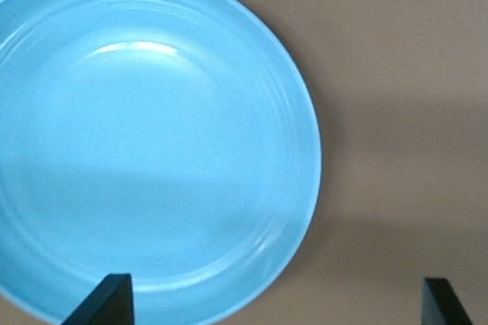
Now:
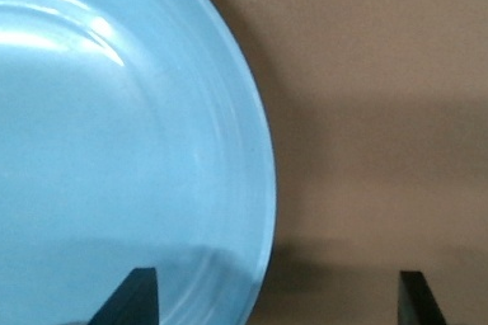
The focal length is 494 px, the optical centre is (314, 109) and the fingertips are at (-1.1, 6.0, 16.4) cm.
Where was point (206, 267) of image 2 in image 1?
[269, 213]
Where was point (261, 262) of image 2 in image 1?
[309, 212]
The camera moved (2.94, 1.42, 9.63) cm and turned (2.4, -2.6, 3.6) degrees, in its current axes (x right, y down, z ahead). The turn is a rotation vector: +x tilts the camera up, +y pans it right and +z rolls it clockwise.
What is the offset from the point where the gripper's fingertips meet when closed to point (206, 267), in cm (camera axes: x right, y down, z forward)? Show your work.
Match in image 1: (269, 213)
Lens distortion: small
Corrected for the turn = (269, 213) rotated by (-2.4, 2.6, -3.6) degrees = (298, 236)
Shift in x = 298 - 206 = 92 px
Pixels from centre = 298 - 314 = -16 px
Depth = (focal length × move right - pixels from centre × move ahead) / shift = (494 × 2.94 - (-16) × 9.63) / 92 = (1452.36 - (-154.08)) / 92 = 1606.44 / 92 = 17.5 cm
Right of the camera = (x - centre x) × depth / focal length = (206 - 314) × 17.5 / 494 = -3.8 cm
Down from the camera = (y - centre y) × depth / focal length = (267 - 109) × 17.5 / 494 = 5.6 cm
Offset = (right, down, depth) - fingertips = (-3.8, 5.6, 17.5) - (-1.1, 6.0, 16.4) = (-2.7, -0.4, 1.1) cm
Would closing now pinch that exact spot? maybe
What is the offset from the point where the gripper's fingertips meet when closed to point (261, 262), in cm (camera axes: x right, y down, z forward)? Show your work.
Match in image 1: (309, 212)
Lens distortion: small
Corrected for the turn = (309, 212) rotated by (-2.4, 2.6, -3.6) degrees = (339, 233)
Shift in x = 339 - 261 = 78 px
Pixels from centre = 339 - 314 = 25 px
Depth = (focal length × move right - pixels from centre × move ahead) / shift = (494 × 2.94 - 25 × 9.63) / 78 = (1452.36 - 240.75) / 78 = 1211.61 / 78 = 15.5 cm
Right of the camera = (x - centre x) × depth / focal length = (261 - 314) × 15.5 / 494 = -1.7 cm
Down from the camera = (y - centre y) × depth / focal length = (262 - 109) × 15.5 / 494 = 4.8 cm
Offset = (right, down, depth) - fingertips = (-1.7, 4.8, 15.5) - (-1.1, 6.0, 16.4) = (-0.6, -1.2, -0.9) cm
Would closing now pinch that exact spot? maybe
